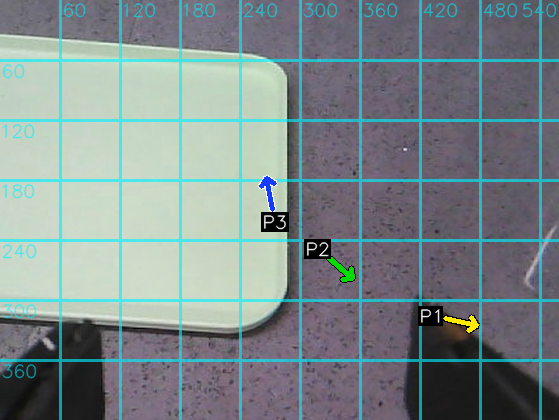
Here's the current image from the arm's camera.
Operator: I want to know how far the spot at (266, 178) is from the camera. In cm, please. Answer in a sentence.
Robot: The spot at (266, 178) lies at roughly 42.3 centimetres from the camera.
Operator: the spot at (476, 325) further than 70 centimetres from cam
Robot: nope
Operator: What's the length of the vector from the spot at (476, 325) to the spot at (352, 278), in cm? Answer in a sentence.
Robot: distance from the spot at (476, 325) to the spot at (352, 278) is roughly 7.3 centimetres
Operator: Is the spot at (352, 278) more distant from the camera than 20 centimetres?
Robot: yep
